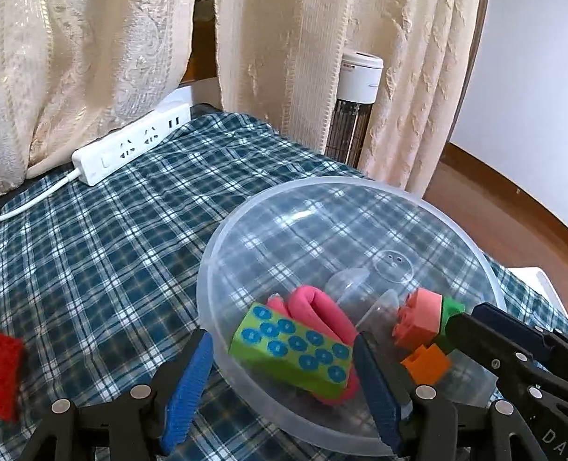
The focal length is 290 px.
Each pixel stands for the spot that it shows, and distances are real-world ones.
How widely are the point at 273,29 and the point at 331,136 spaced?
259 mm

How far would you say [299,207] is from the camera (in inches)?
10.57

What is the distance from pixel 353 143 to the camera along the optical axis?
620mm

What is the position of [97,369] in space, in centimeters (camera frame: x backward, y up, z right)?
(-14.2, -8.8, -12.3)

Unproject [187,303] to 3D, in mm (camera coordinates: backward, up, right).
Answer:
(-188, -50, -68)

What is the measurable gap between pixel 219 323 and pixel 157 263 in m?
0.095

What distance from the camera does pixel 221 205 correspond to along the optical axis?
0.270 m

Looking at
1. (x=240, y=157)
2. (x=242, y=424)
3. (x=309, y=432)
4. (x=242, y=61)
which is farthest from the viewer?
(x=242, y=61)

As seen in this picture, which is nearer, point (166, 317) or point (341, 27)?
point (166, 317)

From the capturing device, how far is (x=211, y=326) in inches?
5.73

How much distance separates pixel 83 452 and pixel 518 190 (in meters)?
2.711

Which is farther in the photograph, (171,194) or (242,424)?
(171,194)

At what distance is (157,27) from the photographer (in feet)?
0.781

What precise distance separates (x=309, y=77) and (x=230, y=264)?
37.7 centimetres

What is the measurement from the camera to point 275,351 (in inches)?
5.27

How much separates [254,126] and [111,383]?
384 millimetres

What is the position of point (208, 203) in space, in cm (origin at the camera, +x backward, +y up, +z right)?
(-27.1, 2.7, -7.3)

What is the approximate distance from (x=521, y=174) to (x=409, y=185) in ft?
4.666

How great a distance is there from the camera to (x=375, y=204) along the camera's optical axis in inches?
11.31

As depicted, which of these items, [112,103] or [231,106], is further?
[231,106]

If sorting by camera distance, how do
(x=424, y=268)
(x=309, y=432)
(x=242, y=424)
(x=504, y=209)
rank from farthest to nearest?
(x=504, y=209) → (x=424, y=268) → (x=242, y=424) → (x=309, y=432)

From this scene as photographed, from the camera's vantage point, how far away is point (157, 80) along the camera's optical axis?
0.290 m

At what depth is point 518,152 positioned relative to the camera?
1688 mm
